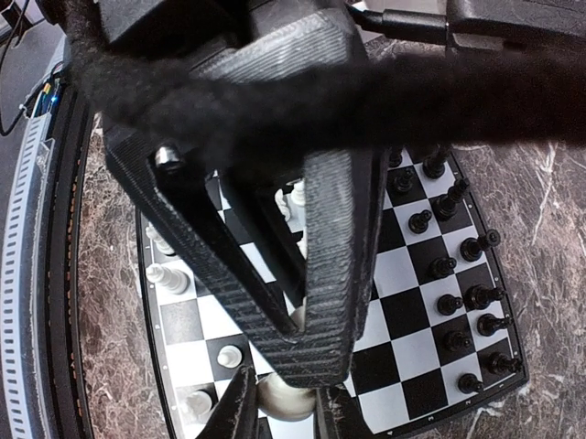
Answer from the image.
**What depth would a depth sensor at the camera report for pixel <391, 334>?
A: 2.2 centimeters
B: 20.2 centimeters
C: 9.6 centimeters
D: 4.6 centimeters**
B: 20.2 centimeters

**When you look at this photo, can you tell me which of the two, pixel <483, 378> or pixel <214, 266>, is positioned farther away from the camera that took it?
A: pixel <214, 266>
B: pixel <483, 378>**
B: pixel <483, 378>

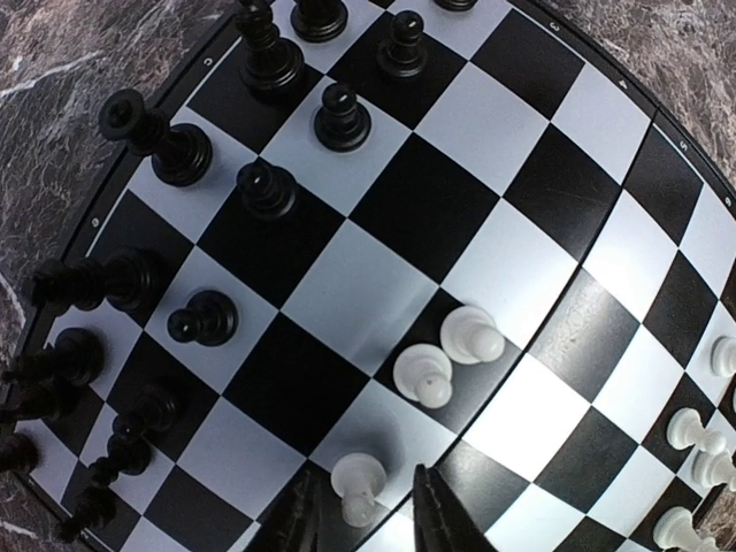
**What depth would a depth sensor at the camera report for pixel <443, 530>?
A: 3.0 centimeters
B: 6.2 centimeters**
B: 6.2 centimeters

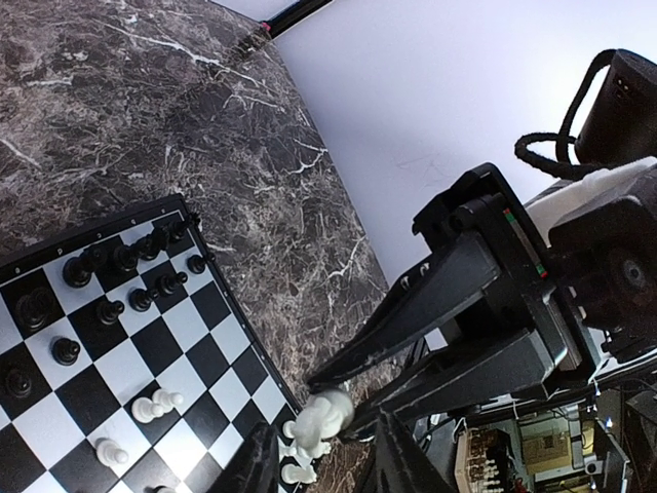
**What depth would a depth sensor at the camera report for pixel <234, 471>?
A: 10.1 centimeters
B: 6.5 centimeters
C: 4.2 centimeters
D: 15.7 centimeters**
B: 6.5 centimeters

